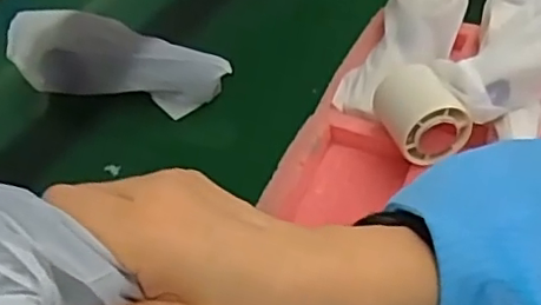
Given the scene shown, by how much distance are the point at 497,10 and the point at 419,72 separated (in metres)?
0.110

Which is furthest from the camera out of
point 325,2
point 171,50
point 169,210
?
point 325,2

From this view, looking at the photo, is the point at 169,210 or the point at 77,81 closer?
the point at 169,210

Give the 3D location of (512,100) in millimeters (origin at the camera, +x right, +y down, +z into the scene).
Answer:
(173, -37, 504)

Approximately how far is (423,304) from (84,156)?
0.405 m

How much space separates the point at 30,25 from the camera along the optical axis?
61.2 centimetres

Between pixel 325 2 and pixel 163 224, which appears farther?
pixel 325 2

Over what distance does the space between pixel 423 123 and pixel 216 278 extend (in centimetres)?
26.0

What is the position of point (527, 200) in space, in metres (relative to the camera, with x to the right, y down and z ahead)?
(0.129, 0.024, 0.353)

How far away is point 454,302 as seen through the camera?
324mm

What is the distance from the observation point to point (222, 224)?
10.84 inches

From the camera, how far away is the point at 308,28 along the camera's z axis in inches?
33.69

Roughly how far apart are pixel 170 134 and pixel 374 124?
0.677 feet

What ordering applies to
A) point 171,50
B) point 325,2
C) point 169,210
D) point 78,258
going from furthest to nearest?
1. point 325,2
2. point 171,50
3. point 169,210
4. point 78,258

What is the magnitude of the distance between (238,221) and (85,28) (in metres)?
0.377

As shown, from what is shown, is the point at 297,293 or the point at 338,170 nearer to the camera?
the point at 297,293

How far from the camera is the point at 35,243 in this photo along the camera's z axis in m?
0.220

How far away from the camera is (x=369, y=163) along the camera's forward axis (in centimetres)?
53.5

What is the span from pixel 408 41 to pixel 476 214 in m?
0.244

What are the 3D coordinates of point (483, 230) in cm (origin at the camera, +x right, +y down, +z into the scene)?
(10.1, 3.7, 33.3)

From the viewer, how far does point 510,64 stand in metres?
0.489

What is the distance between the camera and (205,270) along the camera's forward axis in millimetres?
261

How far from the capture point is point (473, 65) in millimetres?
492
